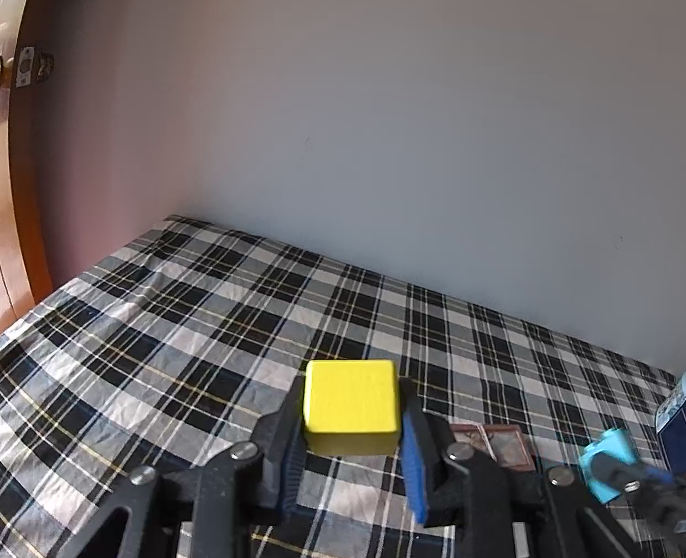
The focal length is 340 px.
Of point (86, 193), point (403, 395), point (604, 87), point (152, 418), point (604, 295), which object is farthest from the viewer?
point (86, 193)

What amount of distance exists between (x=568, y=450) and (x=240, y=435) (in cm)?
23.6

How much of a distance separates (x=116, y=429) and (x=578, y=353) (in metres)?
0.437

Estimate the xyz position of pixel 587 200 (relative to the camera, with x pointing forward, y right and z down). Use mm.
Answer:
(284, 256, -88)

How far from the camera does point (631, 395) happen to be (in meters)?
0.266

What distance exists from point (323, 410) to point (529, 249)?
1.031 ft

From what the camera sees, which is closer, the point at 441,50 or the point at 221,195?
the point at 441,50

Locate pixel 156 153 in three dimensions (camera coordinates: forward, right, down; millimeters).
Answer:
(363, -235, -162)

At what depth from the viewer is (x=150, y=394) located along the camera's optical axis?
171mm

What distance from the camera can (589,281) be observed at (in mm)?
318

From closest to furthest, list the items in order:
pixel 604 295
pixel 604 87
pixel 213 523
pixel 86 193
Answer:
pixel 213 523, pixel 604 87, pixel 604 295, pixel 86 193

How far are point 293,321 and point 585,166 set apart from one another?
1.065 feet

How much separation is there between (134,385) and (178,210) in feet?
0.910

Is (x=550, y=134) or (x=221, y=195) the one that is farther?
(x=221, y=195)

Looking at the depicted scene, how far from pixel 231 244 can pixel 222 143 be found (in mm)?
118

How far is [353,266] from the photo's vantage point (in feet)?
1.200

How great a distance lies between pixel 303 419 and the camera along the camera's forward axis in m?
0.095

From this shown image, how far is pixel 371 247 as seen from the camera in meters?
0.360

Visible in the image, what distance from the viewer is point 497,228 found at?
12.69 inches

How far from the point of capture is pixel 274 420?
0.092m

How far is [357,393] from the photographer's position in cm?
9.8

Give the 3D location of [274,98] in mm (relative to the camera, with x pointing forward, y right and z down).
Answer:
(313, -71, -188)

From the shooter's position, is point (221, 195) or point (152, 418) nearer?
point (152, 418)
